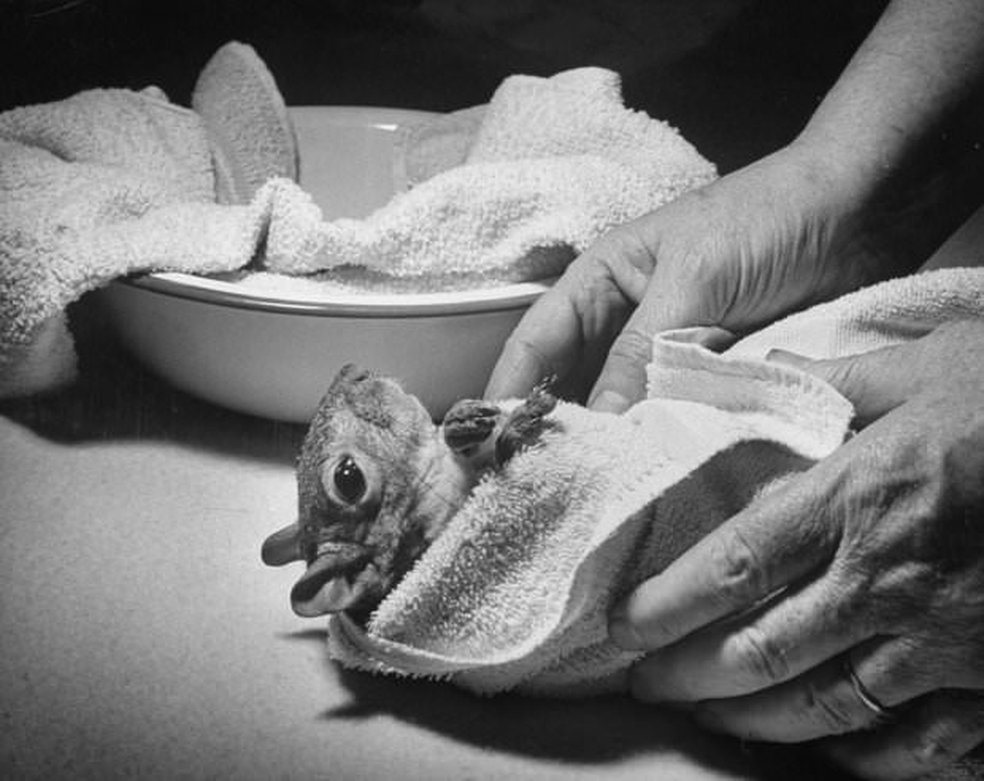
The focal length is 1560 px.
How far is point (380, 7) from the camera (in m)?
0.593
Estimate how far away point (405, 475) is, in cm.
44.2
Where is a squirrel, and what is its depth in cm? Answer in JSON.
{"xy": [386, 484], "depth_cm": 43.7}
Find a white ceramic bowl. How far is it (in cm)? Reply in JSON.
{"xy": [307, 323], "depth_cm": 51.8}
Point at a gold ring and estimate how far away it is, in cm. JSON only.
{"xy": [865, 694], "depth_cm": 43.3}
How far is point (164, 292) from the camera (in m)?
0.528
